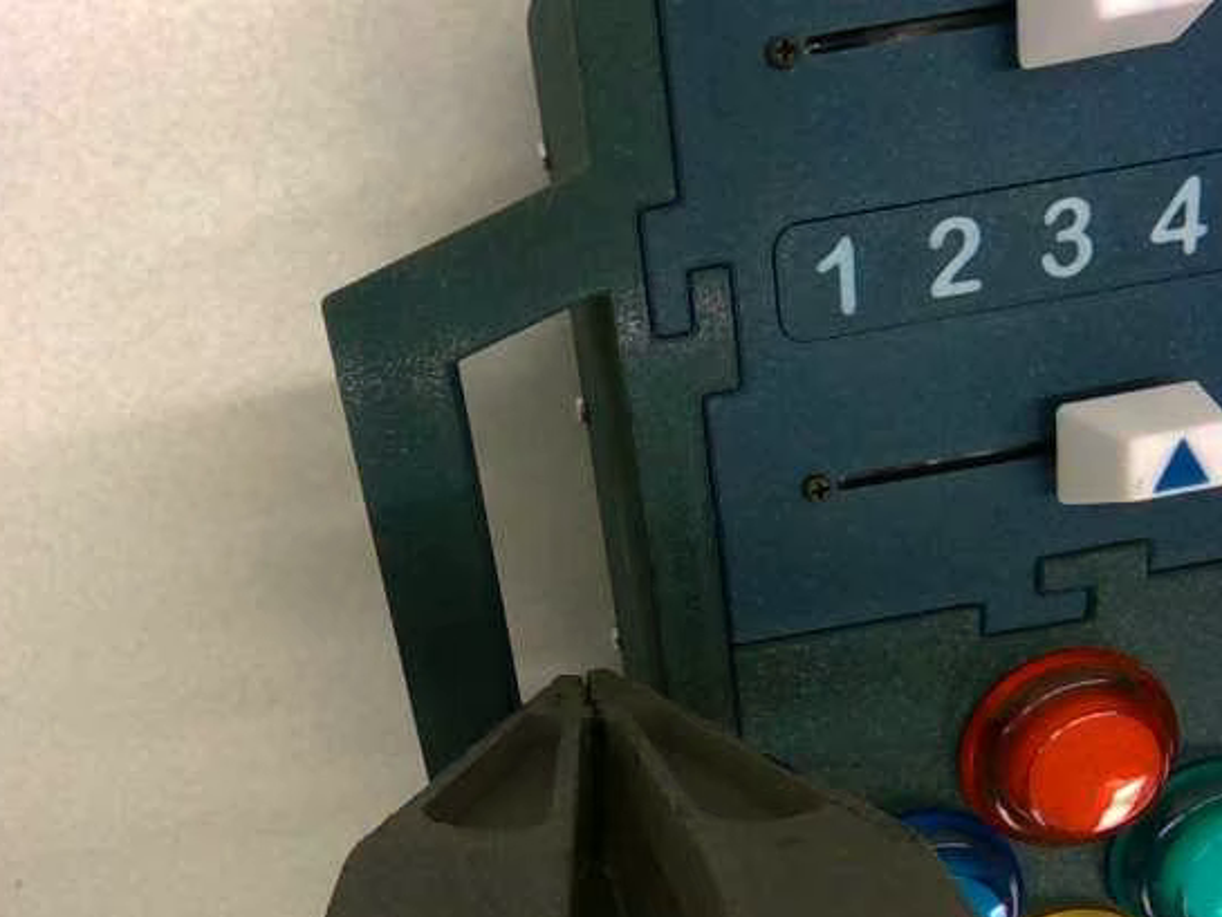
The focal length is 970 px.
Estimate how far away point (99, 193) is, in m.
0.20
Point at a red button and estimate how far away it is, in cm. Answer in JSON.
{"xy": [1068, 740], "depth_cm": 13.9}
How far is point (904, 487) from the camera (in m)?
0.14
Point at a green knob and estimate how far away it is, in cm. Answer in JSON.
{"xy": [1214, 862], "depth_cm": 14.7}
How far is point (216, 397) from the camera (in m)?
0.22
